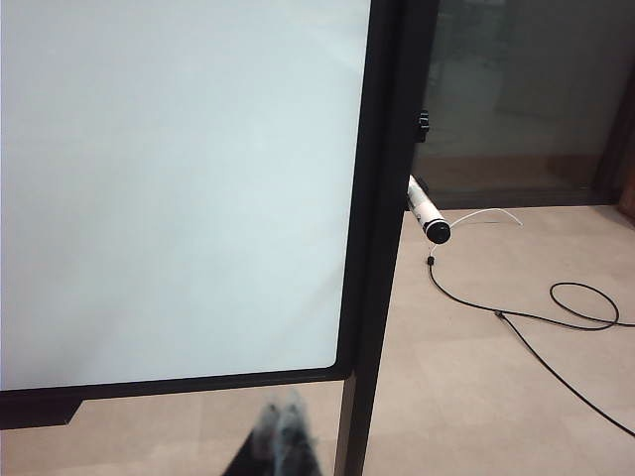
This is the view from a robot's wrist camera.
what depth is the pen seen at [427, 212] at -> roughly 297 mm
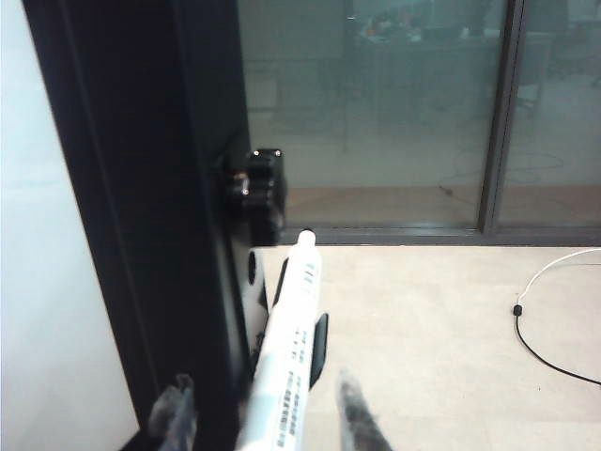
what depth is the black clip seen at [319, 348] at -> roughly 124 mm
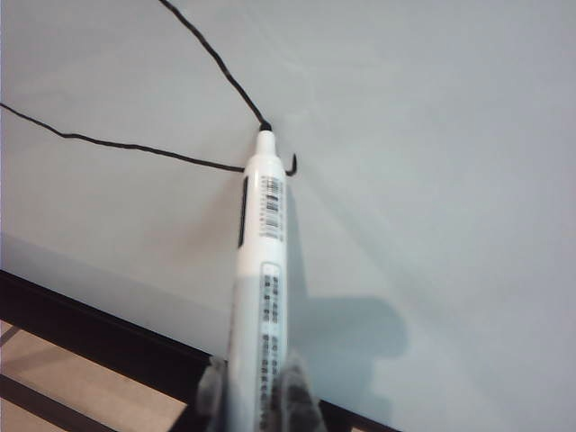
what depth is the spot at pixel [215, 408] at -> roughly 82 mm
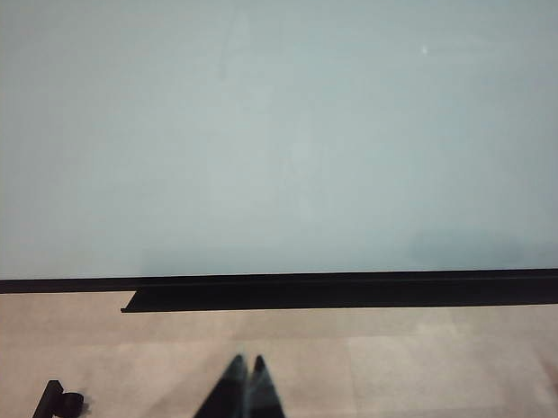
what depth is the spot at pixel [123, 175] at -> roughly 395 mm
